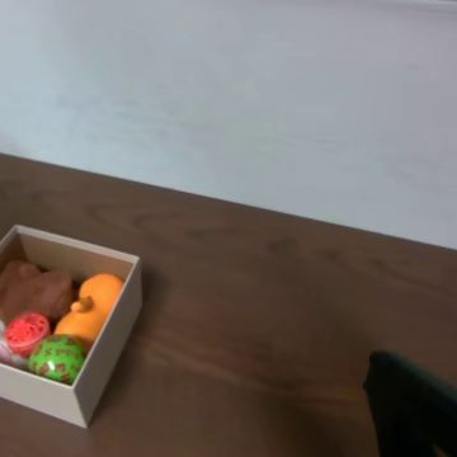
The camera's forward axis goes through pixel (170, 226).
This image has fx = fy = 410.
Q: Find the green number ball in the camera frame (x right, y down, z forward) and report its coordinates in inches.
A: [-4.7, 5.5, 17.0]
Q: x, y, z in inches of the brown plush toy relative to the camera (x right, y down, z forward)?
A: [-6.6, 3.2, 20.1]
